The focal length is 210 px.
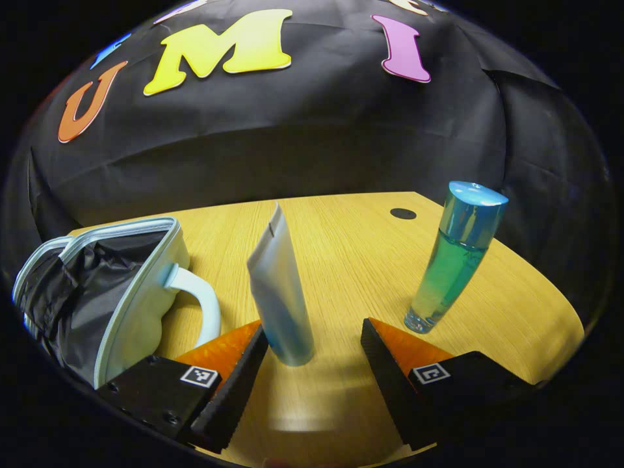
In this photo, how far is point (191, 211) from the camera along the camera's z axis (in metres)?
0.429

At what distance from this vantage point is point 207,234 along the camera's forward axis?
0.327 meters

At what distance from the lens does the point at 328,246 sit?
0.288 meters

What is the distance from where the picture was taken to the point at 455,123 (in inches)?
16.51

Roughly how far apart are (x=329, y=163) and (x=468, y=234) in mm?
413

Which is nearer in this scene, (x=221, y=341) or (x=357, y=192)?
(x=221, y=341)

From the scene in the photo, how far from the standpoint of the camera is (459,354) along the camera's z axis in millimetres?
118

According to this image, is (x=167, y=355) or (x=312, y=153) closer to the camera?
(x=167, y=355)

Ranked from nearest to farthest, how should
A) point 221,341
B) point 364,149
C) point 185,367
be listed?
point 185,367
point 221,341
point 364,149

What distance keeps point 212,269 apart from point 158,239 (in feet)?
0.287

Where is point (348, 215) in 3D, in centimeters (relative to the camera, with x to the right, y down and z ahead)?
(6.9, -4.0, 38.2)

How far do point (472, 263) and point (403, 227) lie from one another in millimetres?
255

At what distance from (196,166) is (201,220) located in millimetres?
145

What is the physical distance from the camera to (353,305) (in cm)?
19.1

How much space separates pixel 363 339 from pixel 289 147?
42.3cm

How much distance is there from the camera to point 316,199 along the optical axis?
0.463 m

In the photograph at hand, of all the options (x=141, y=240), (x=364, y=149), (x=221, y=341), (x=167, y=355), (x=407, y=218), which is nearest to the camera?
(x=221, y=341)

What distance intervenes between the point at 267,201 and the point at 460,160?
59.6cm

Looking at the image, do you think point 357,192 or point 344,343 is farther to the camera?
point 357,192

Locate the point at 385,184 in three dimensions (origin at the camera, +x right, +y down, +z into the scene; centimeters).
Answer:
(19.5, -14.8, 50.8)

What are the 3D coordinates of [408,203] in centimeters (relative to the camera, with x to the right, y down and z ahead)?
(22.5, -8.1, 43.9)

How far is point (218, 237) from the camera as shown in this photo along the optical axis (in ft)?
1.047

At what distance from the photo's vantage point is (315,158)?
17.30 inches
